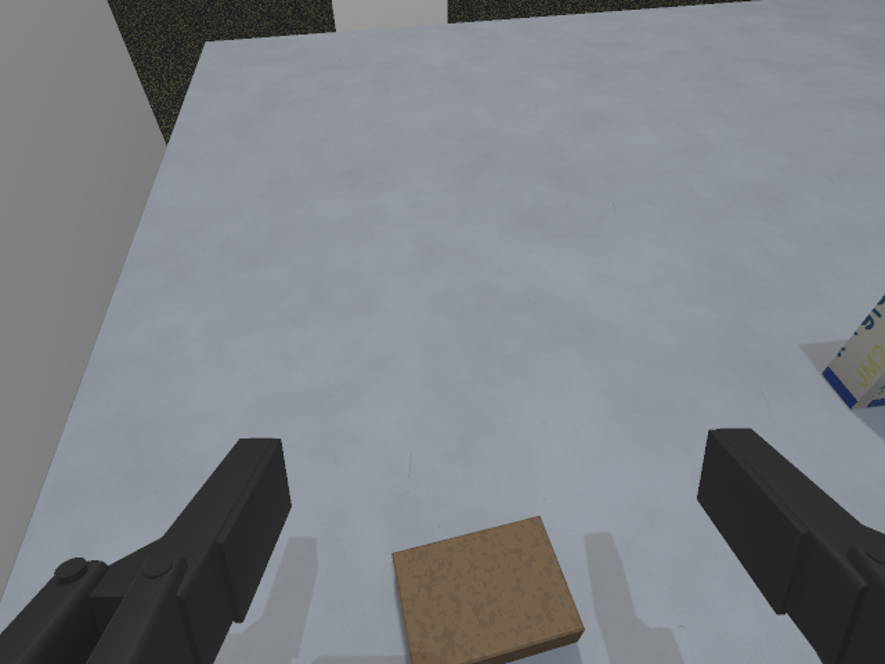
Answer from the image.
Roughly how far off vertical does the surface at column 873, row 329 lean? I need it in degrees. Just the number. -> 0
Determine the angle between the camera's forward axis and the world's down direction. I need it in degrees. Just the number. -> 44
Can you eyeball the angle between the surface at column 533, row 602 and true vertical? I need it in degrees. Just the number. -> 90
